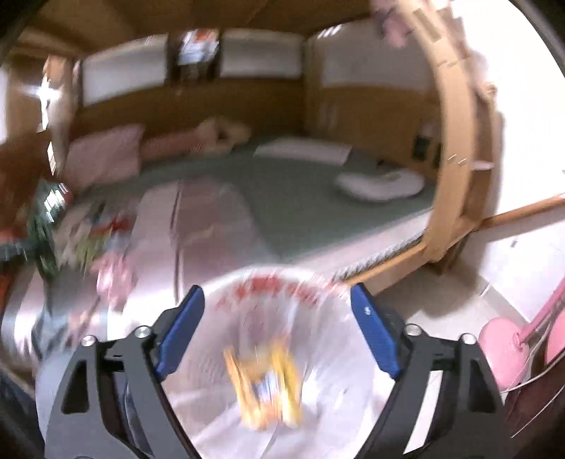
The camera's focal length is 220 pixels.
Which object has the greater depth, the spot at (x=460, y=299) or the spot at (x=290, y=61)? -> The spot at (x=290, y=61)
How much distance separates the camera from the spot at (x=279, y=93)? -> 58.4 inches
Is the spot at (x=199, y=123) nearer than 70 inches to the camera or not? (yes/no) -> Yes
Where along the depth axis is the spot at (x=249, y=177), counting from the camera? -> 32.2 inches
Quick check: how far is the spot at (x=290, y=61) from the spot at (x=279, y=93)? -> 12.4 inches
